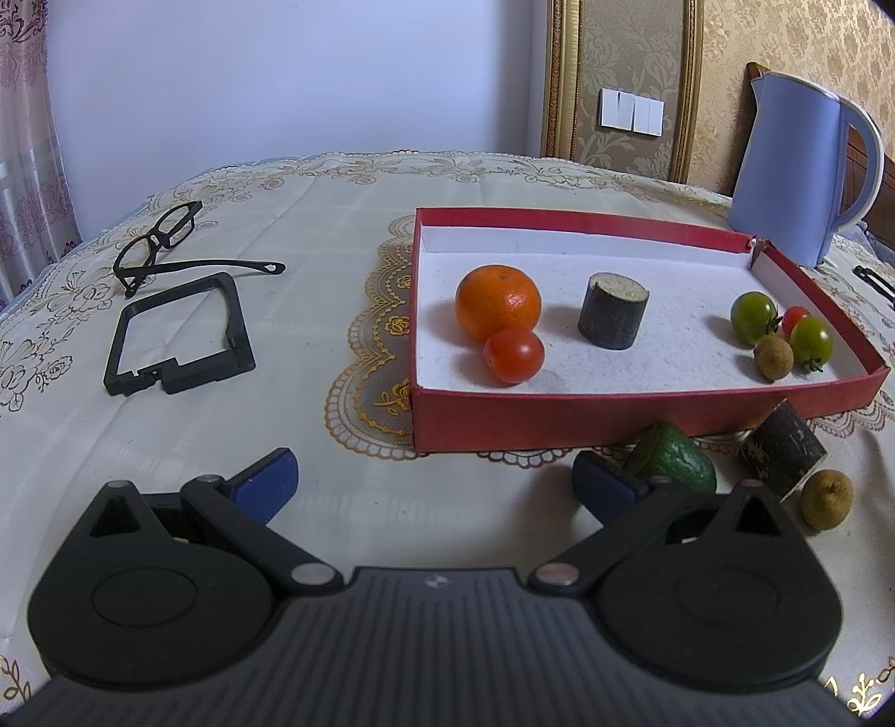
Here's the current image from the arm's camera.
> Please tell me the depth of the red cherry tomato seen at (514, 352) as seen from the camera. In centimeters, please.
17.5 cm
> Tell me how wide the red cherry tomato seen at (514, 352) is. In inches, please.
1.0 in
